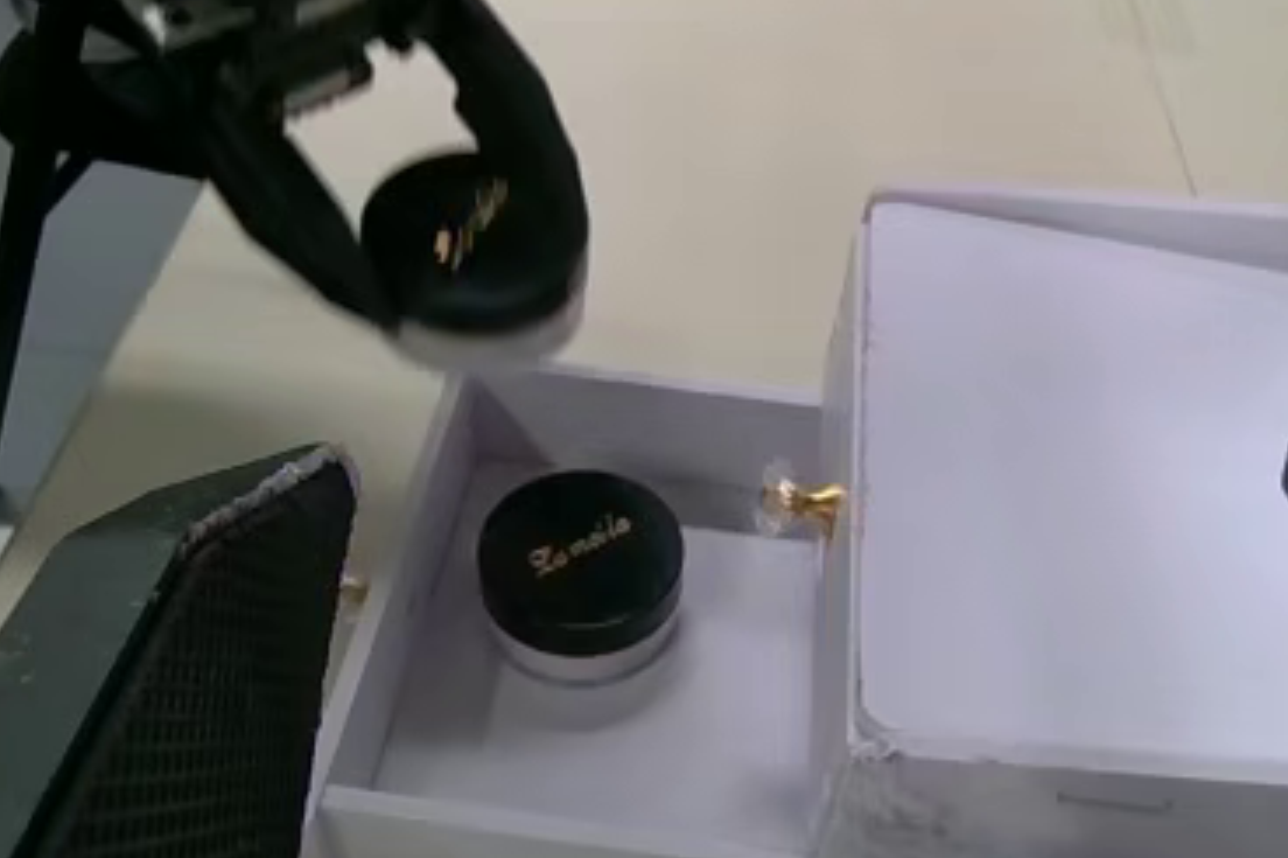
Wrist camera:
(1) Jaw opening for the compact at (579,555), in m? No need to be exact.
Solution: About 0.05 metres across.
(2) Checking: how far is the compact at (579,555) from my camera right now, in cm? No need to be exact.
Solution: About 35 centimetres.
